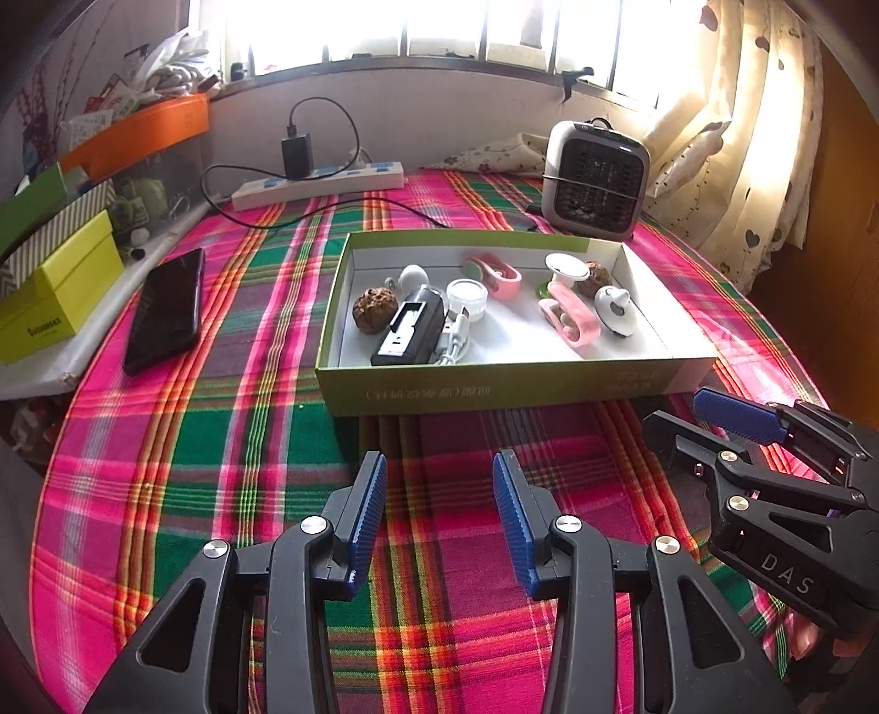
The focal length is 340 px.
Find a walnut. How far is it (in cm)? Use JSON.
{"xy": [373, 311], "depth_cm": 19.1}
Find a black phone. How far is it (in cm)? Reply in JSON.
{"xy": [166, 325], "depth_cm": 20.0}
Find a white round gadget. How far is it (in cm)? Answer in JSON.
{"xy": [615, 306], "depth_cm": 21.5}
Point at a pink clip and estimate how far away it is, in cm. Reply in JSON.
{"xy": [566, 313], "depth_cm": 21.1}
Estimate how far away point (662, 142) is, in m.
0.417
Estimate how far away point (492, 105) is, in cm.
46.5
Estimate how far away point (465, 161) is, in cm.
49.2
